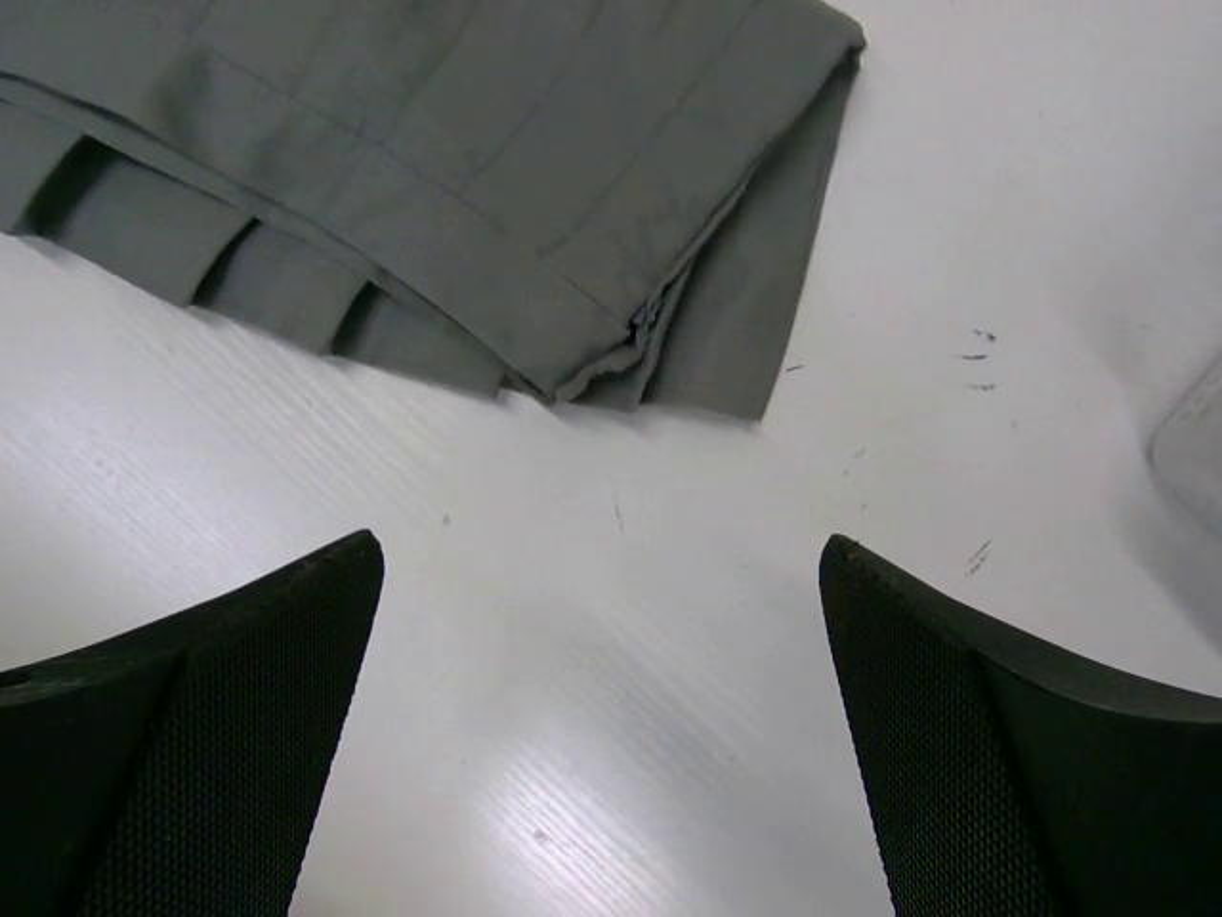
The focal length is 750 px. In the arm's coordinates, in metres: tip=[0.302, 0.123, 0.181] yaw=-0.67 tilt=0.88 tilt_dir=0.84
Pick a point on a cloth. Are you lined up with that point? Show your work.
Cloth: pixel (548, 199)
Going straight down, the gripper lands at: (589, 500)
Error right in the picture ≈ -0.016 m
Error up in the picture ≈ 0.120 m
Picture right, in the arm's axes = (cos(yaw), sin(yaw)) = (cos(-0.67), sin(-0.67)) = (0.784, -0.621)
Picture up, in the arm's axes = (-sin(yaw), cos(yaw)) = (0.621, 0.784)
Move = error right × picture right + error up × picture up = -0.016 × (0.784, -0.621) + 0.120 × (0.621, 0.784) = (0.062, 0.104) m
Target = tip + move = (0.302, 0.123) + (0.062, 0.104) = (0.364, 0.227) m
Length of the move = √(0.062² + 0.104²) = 0.121 m
Lined up (within 0.02 m)? 0.121 ≥ 0.02, so no
